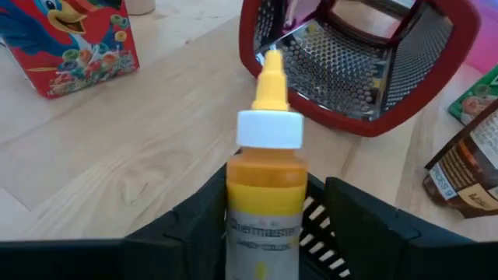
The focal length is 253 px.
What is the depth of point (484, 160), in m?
0.174
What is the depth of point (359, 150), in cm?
21.3
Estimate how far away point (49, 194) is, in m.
0.140
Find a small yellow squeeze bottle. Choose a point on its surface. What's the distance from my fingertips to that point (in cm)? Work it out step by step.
Where the fingertips would meet: pixel (274, 186), depth: about 11.0 cm
Small yellow squeeze bottle: pixel (263, 187), depth: about 8.9 cm
Forward = object depth - fingertip depth = 8.9 - 11.0 = -2.1 cm
Right of the fingertips: about -0.6 cm
Down from the fingertips: about -0.3 cm
Distance = sqrt(forward^2 + right^2 + down^2) = sqrt((-2.1)^2 + (-0.6)^2 + (-0.3)^2) = 2.2 cm
